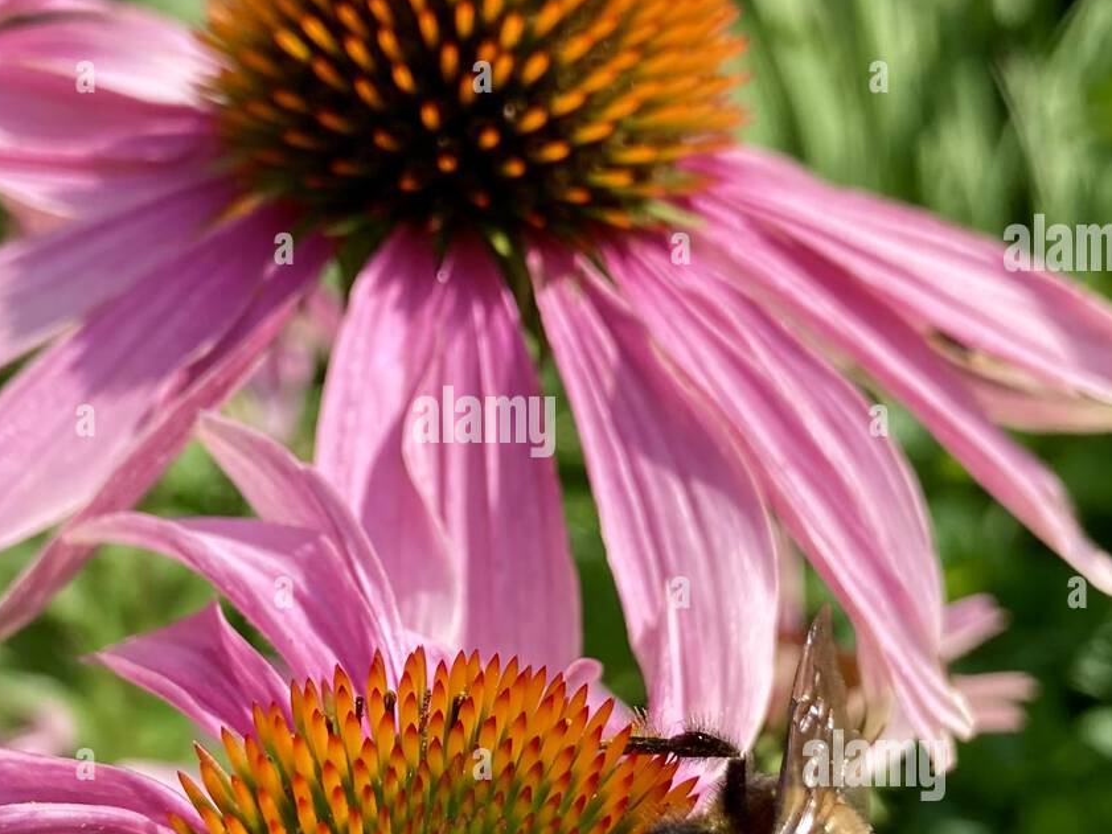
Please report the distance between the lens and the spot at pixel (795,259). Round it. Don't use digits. Eighteen centimetres.
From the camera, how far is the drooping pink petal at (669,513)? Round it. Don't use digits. Sixteen centimetres.
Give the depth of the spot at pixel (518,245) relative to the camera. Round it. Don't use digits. Seventeen centimetres.
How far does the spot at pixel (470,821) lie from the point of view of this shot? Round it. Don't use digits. Thirteen centimetres.
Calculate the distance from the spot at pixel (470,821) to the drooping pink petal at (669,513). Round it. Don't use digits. Four centimetres.
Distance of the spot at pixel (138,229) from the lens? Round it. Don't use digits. Seventeen centimetres.
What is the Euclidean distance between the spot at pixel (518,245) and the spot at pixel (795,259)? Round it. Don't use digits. Two centimetres.
